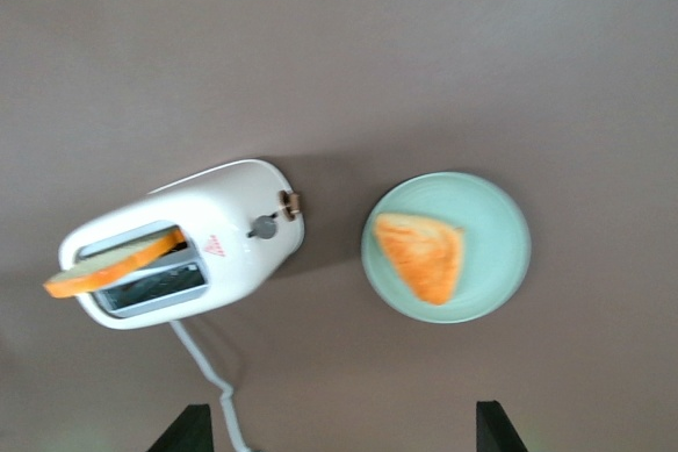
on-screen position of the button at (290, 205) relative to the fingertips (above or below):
above
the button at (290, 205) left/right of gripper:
left
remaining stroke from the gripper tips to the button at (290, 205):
39 centimeters
